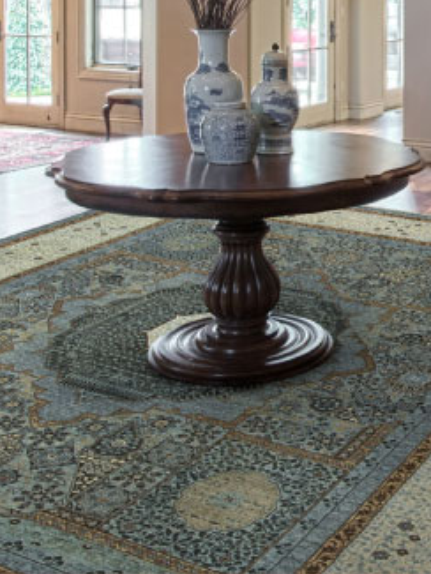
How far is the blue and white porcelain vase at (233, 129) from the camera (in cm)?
395.9
